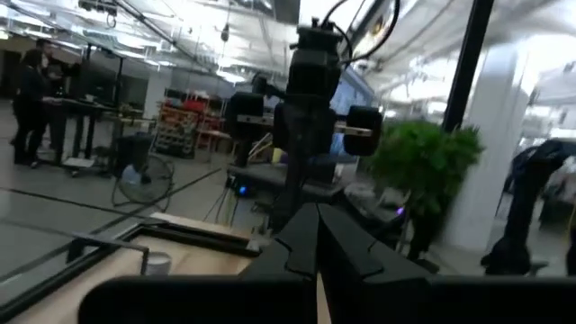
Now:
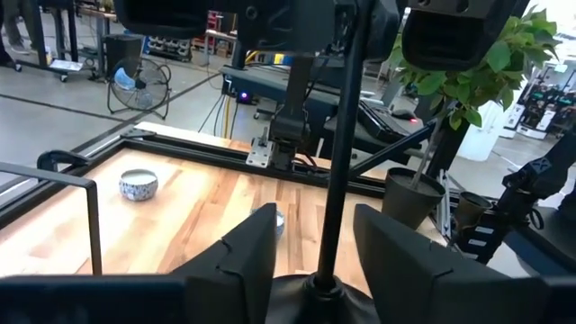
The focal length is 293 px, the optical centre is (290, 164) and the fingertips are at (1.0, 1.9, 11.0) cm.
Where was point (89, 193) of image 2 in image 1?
[144, 256]
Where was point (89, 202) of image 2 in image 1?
[141, 261]
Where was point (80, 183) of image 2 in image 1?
[138, 247]
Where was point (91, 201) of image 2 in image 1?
[142, 260]
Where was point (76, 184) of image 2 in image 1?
[133, 247]
